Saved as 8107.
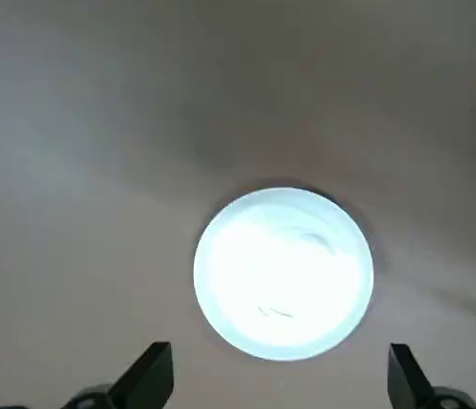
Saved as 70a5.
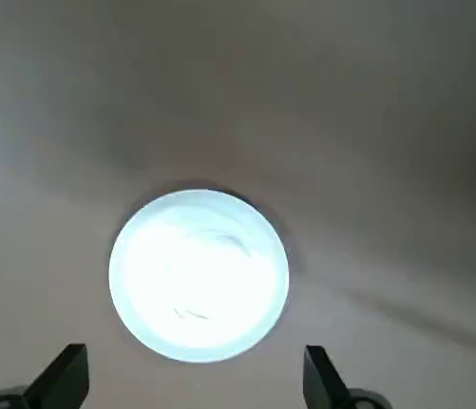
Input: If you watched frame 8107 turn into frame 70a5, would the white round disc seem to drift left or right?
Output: Left.
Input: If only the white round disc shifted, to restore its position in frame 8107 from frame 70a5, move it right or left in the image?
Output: Right.
